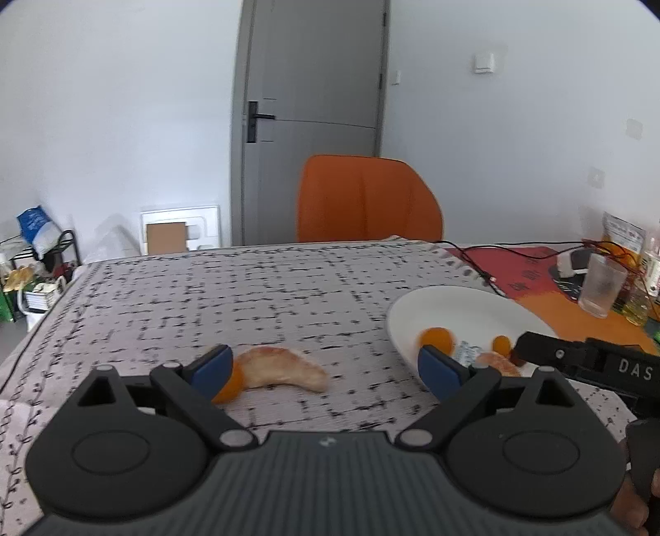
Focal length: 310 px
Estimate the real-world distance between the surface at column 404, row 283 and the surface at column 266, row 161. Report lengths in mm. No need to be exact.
around 1384 millimeters
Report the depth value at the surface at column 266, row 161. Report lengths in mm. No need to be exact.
around 1590 millimeters
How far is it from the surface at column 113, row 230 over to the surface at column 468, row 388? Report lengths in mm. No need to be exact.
around 1818 millimeters
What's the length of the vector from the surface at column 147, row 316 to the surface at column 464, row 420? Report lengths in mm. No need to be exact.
around 356 millimeters
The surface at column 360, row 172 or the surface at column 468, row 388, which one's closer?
the surface at column 468, row 388
